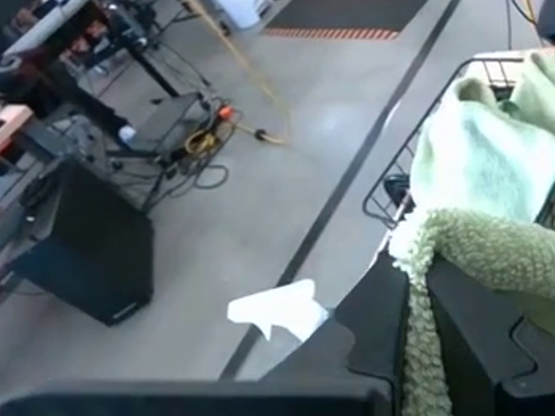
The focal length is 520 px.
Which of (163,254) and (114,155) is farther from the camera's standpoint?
(114,155)

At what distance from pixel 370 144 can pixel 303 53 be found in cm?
121.9

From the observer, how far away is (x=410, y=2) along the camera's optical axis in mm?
2905

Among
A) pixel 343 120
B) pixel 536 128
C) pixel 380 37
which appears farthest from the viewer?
pixel 380 37

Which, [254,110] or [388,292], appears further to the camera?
[254,110]

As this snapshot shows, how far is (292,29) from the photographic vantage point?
360.1 centimetres

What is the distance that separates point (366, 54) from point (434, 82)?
629 millimetres

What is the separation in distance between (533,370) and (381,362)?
0.018 meters

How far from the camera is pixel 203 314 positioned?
7.468ft

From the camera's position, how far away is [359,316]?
0.246ft

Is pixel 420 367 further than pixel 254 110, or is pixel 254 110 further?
pixel 254 110

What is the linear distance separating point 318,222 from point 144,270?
0.947 meters

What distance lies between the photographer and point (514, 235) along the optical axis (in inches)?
4.21

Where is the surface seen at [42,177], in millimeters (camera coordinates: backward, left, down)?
(-2659, 1098, -149)

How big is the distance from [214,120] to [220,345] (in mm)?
1634

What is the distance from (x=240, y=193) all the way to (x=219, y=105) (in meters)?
0.897

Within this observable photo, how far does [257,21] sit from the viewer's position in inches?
159.33

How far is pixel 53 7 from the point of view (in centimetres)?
309.0

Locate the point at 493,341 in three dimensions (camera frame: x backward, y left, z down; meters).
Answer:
(-0.064, -0.028, 0.018)

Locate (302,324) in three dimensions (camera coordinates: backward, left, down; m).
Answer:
(-0.442, -0.022, 0.098)

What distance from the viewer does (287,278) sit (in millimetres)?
2102

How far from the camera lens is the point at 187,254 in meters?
2.620

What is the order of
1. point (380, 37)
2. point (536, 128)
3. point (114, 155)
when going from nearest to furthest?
point (536, 128) → point (380, 37) → point (114, 155)
